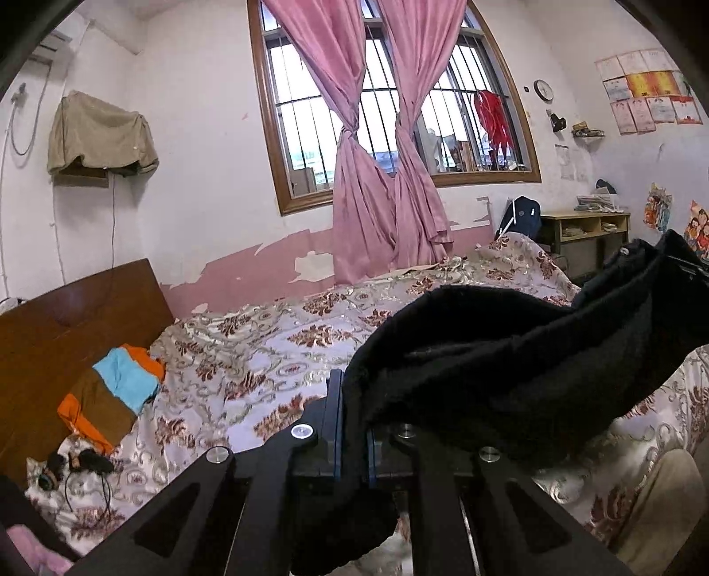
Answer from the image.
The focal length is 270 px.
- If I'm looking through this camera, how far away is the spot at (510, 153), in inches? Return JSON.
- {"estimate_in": 55.6}
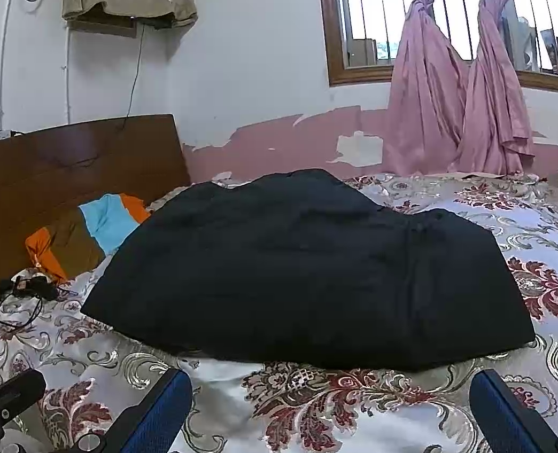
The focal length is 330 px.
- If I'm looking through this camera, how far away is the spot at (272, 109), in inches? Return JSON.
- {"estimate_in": 61.8}
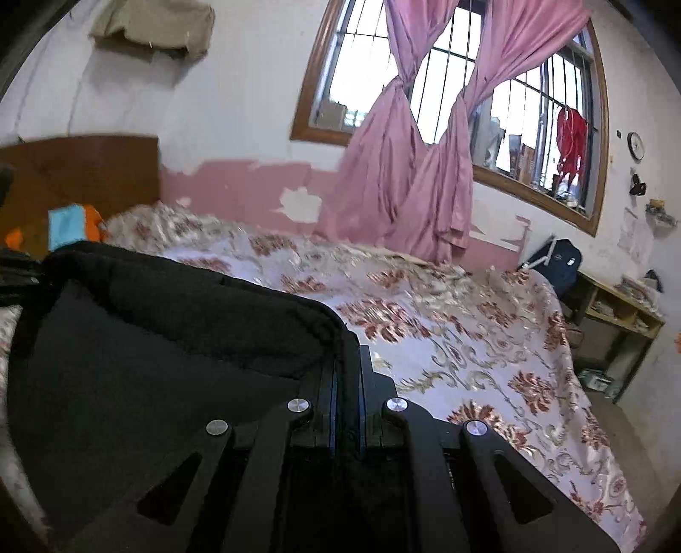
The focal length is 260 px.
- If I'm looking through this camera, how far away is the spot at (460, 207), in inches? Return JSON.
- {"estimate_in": 40.2}
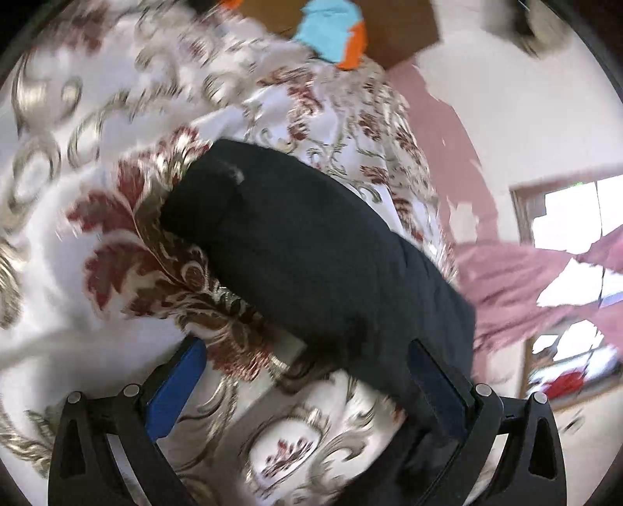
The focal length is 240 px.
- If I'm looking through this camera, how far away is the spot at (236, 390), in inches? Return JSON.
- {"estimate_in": 4.2}
